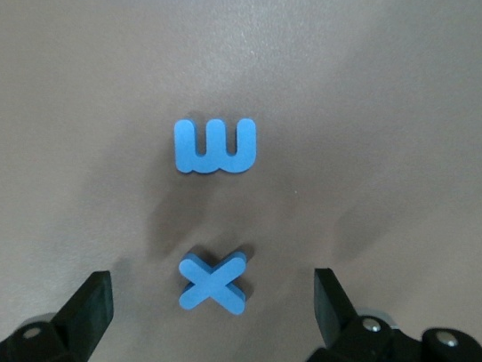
Of the blue X-shaped letter at <212, 280> and the blue W-shaped letter at <214, 146>, the one the claw is nearest to is the blue X-shaped letter.
